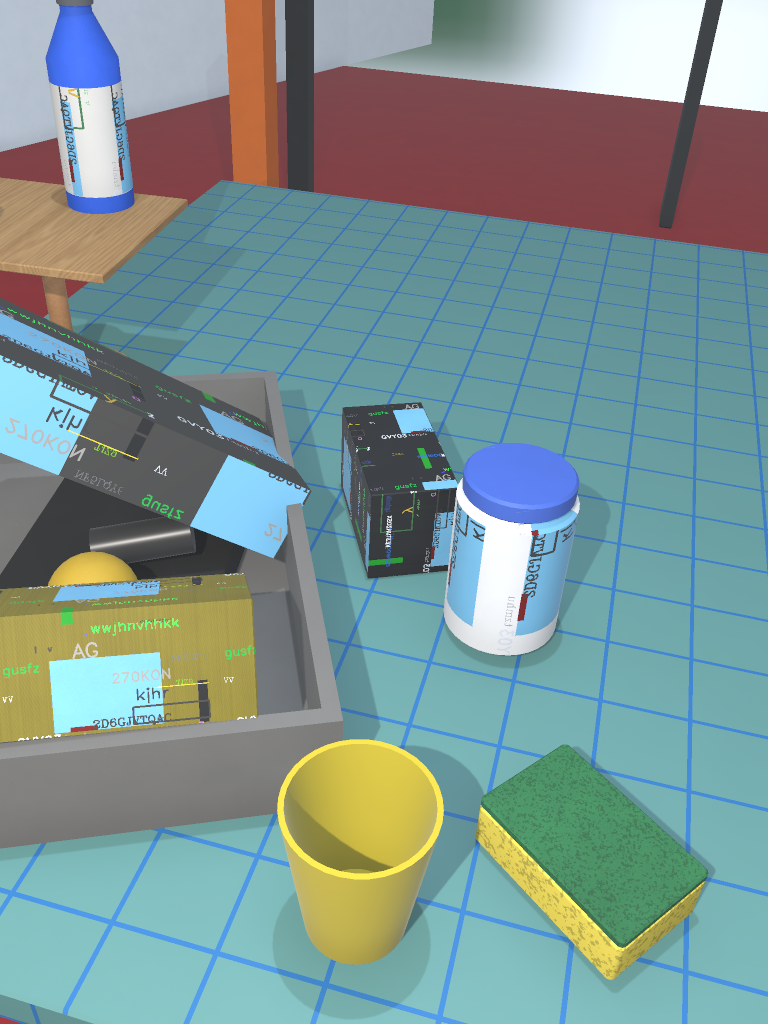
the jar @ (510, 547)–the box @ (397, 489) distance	11.7 cm.
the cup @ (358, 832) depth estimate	52.5 cm.
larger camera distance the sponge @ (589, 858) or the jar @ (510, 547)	The jar.
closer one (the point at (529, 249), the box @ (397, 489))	The box @ (397, 489).
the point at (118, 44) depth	364.3 cm.
